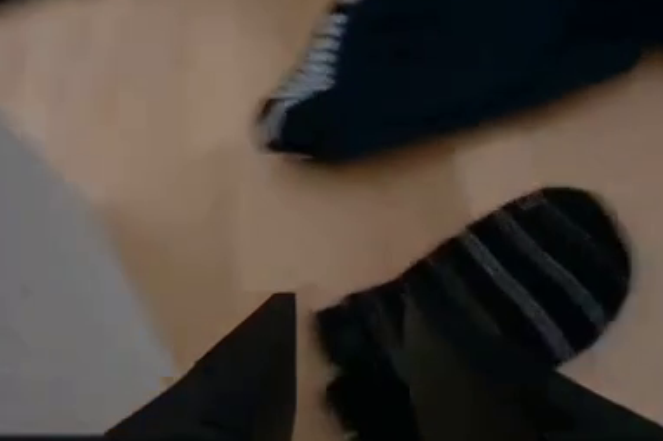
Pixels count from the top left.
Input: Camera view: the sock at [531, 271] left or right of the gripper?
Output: Right
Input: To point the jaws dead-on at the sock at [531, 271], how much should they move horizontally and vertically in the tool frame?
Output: 9.4cm to the right / 5.3cm down
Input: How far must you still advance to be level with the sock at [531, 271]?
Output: Approx. 13.8cm
